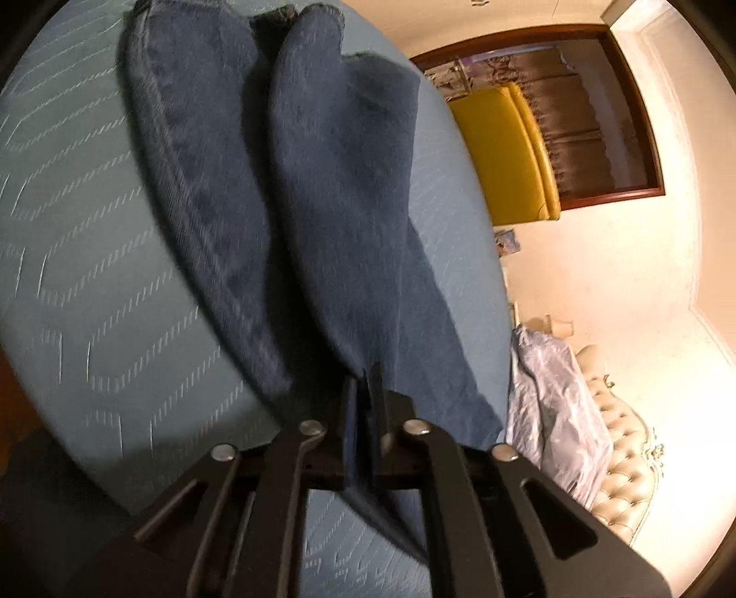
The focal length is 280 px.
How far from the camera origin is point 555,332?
2066mm

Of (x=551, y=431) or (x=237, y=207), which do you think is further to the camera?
(x=551, y=431)

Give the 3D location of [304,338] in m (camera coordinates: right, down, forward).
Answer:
(-0.028, 0.015, 0.121)

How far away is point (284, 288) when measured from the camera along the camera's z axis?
0.384 feet

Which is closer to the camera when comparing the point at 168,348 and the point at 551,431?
the point at 168,348

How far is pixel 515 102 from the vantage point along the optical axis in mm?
1085

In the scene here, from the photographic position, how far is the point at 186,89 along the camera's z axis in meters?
0.069

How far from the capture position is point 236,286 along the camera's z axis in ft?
0.317

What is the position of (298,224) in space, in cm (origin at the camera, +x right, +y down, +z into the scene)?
(-2.9, -3.4, 11.6)

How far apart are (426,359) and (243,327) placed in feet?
0.492

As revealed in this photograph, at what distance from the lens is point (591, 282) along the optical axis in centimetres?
188.8

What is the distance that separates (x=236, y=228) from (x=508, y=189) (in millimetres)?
1639

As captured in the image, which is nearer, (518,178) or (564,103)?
(518,178)

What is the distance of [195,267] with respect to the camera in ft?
0.267

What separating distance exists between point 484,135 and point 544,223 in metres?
1.055

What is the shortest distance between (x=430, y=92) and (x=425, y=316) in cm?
76.8

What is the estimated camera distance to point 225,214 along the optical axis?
9.3 centimetres

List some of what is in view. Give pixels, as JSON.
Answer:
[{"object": "blue quilted bed", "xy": [92, 229]}, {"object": "tufted cream headboard", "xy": [617, 460]}]
